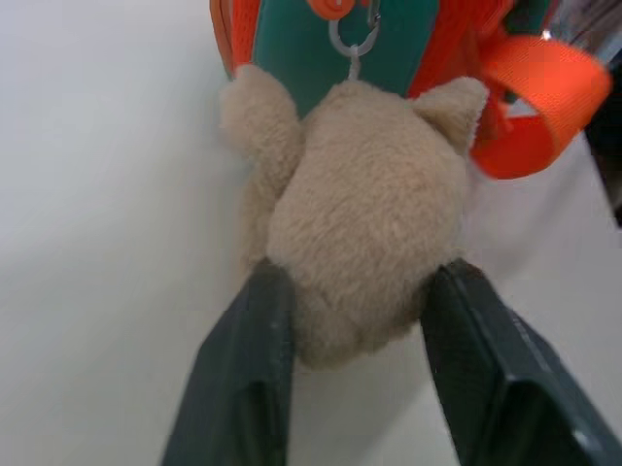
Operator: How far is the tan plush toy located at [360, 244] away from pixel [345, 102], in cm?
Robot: 4.5 centimetres.
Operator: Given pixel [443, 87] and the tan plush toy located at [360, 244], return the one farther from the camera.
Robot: Pixel [443, 87].
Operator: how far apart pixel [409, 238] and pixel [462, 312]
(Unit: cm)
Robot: 1.9 centimetres.
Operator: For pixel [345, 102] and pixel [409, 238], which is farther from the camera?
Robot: Pixel [345, 102].
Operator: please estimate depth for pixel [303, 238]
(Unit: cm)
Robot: 8.4 centimetres.
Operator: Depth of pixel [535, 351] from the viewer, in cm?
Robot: 6.4 centimetres.
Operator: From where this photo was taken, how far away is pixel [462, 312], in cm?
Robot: 7.0 centimetres.
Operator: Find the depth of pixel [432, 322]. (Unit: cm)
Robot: 8.1 centimetres.
